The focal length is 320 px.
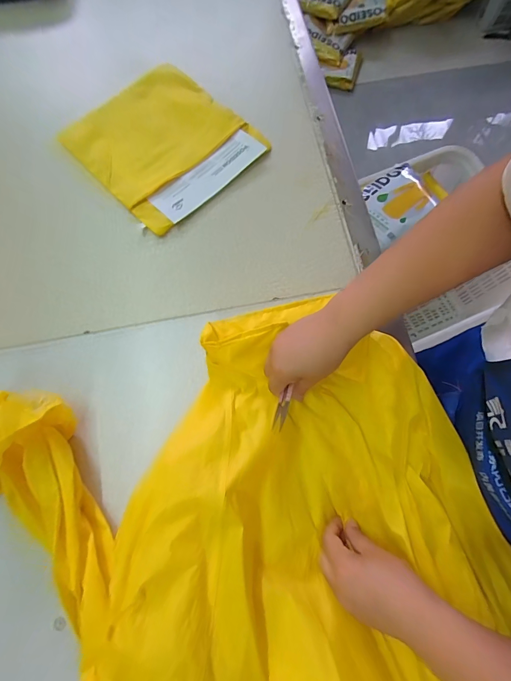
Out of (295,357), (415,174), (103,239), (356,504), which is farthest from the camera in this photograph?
(415,174)

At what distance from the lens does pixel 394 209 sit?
3.255 feet

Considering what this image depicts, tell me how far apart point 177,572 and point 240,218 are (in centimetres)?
48.2

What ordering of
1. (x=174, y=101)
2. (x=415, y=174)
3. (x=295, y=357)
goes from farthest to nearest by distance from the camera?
(x=415, y=174)
(x=174, y=101)
(x=295, y=357)

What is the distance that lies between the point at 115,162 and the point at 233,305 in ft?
1.125

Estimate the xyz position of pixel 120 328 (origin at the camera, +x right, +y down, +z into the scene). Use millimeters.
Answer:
(-200, -17, 480)

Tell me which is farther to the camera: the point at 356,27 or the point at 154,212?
the point at 356,27

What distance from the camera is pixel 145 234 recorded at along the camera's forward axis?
524 millimetres

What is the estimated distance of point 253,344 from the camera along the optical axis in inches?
16.06

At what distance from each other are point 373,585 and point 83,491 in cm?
34.9

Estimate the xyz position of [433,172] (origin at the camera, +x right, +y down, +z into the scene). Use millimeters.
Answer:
(666, -626, 1210)

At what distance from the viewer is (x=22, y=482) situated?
1.278 ft

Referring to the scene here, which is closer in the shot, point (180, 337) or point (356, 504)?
point (356, 504)

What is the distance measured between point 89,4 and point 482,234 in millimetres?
1004

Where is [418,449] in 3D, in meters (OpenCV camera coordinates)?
(0.184, 0.123, 0.365)

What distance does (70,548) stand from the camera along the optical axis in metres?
0.372

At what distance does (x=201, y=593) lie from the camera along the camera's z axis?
1.043ft

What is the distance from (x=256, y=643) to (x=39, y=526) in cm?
28.3

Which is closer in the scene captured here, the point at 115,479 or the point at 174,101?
the point at 115,479

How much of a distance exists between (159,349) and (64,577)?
0.935 feet

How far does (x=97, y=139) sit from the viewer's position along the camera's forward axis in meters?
0.573

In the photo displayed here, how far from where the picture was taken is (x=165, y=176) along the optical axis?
0.559m

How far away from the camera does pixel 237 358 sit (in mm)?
407
